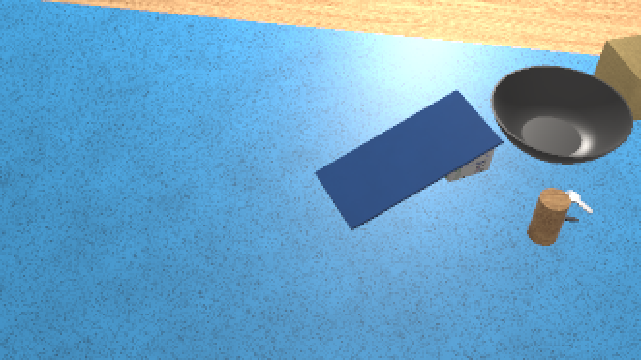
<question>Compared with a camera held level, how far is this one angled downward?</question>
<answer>46°</answer>
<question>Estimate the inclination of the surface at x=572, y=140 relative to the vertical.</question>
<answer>89°</answer>
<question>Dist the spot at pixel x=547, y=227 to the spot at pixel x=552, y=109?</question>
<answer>25 centimetres</answer>
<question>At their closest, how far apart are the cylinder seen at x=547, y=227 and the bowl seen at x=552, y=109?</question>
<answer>7 centimetres</answer>
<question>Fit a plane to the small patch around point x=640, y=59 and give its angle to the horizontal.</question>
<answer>0°</answer>
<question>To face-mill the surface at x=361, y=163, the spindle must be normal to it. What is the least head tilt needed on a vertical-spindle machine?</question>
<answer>21°</answer>
